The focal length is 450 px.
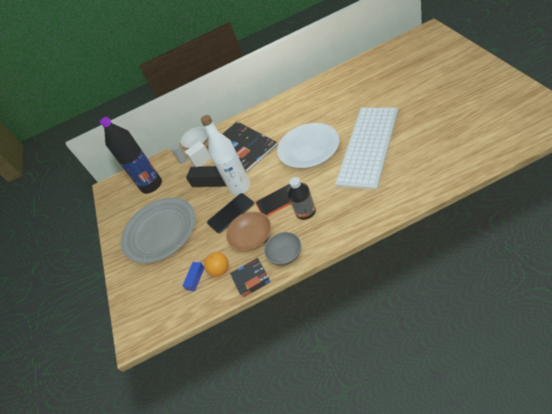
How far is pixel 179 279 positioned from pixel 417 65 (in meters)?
1.140

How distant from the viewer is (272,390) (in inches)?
77.26

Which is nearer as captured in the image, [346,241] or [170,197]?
[346,241]

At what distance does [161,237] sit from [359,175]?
0.663 meters

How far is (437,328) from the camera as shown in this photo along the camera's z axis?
1.936 metres

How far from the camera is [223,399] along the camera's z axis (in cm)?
199.7

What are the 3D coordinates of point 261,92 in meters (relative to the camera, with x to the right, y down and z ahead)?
(-0.059, -0.477, 1.887)

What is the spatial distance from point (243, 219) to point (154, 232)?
317 mm

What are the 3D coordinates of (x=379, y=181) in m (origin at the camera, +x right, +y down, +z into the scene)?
(0.311, -0.076, 1.362)

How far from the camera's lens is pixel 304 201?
51.01 inches

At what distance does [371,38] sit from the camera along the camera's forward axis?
75.18 inches

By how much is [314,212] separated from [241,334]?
3.441 ft

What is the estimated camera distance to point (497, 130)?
4.486 feet

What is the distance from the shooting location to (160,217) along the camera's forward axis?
1.530 m

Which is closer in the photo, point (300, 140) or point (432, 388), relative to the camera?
point (300, 140)

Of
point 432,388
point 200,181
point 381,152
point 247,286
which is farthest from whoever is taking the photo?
point 432,388

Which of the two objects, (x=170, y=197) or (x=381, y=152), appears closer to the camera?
(x=381, y=152)

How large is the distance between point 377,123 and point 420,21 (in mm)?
737

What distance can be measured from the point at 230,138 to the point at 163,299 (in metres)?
0.658

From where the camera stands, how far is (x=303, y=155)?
1525mm

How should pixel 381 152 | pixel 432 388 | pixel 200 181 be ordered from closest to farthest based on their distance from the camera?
pixel 381 152 → pixel 200 181 → pixel 432 388

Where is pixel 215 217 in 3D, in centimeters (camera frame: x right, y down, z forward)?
(-19.4, 3.4, 145.1)

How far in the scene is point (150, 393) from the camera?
211.1 centimetres
